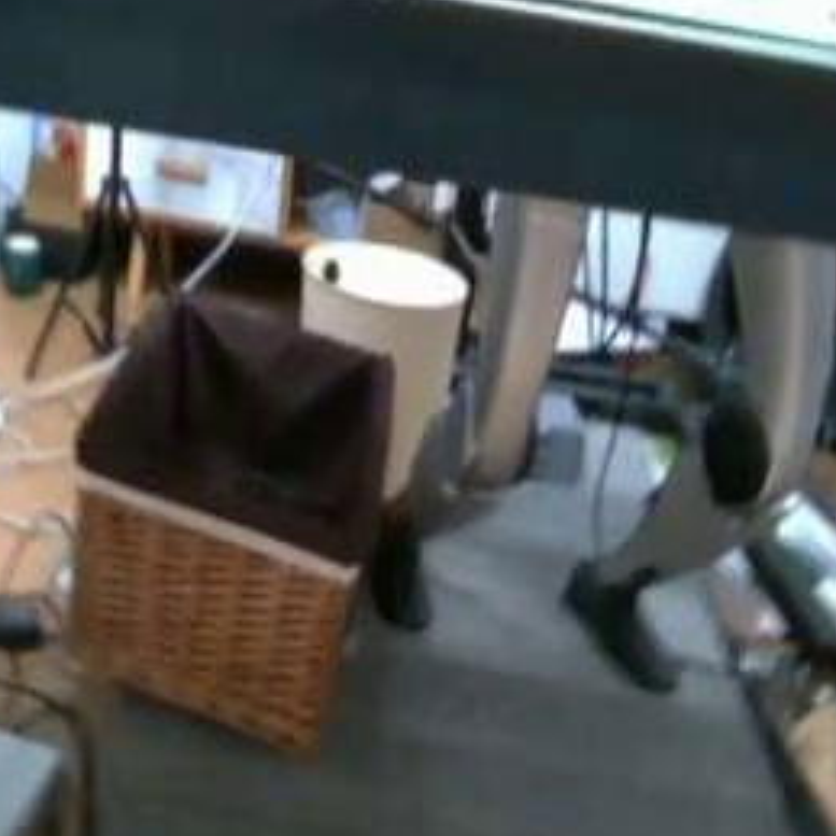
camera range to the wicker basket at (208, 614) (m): 1.104
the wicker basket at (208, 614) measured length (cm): 28.3
